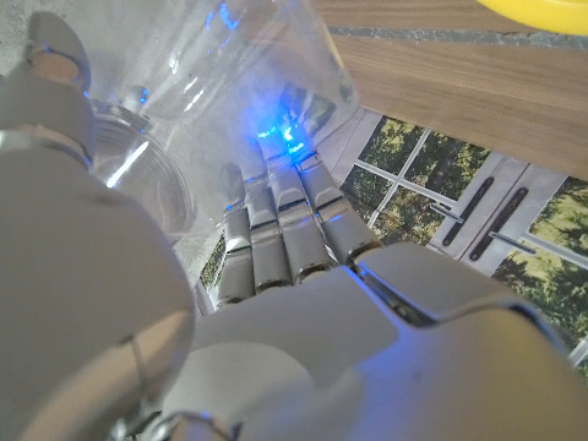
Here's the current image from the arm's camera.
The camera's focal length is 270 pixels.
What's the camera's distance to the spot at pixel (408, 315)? 64 millimetres
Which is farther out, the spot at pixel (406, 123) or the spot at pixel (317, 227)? the spot at pixel (406, 123)
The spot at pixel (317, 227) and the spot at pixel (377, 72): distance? 456 millimetres
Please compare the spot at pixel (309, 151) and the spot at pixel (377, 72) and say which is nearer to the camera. the spot at pixel (309, 151)
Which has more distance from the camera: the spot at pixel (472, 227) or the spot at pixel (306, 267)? the spot at pixel (472, 227)
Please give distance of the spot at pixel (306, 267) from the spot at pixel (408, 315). 39 millimetres
